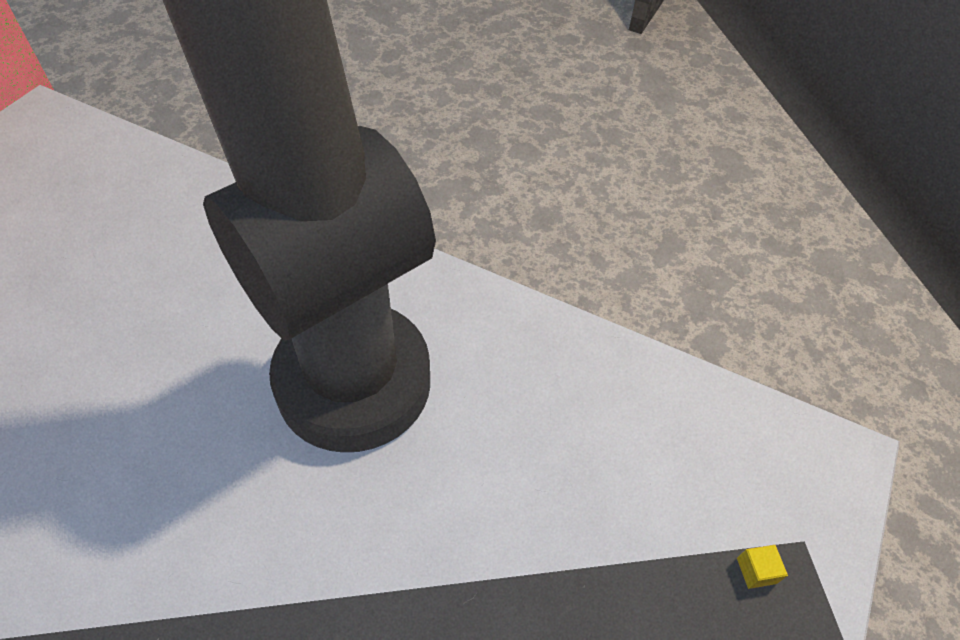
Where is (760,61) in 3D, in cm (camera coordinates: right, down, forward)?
(4.1, -3.8, 10.3)

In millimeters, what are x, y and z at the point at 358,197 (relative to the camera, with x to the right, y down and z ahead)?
(-67, -67, 388)

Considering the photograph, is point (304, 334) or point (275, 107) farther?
point (304, 334)

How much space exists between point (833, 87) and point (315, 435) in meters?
0.47

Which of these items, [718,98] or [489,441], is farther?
[718,98]

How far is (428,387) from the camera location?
1.806 ft

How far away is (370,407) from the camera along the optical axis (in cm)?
51.8

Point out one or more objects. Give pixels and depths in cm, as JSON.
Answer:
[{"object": "cube", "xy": [762, 566], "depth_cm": 47.2}]

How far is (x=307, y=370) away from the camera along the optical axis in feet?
1.64

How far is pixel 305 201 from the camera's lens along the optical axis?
0.37 m

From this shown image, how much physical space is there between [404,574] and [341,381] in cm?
13.9

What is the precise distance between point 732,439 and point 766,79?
1.604 feet

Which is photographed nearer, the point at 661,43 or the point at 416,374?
the point at 416,374

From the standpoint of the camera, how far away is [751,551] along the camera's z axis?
0.48 m

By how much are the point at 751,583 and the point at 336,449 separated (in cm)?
30.5

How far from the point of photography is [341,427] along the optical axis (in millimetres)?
508

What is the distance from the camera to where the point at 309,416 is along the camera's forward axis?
512 millimetres

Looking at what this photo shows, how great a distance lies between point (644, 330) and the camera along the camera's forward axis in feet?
5.11
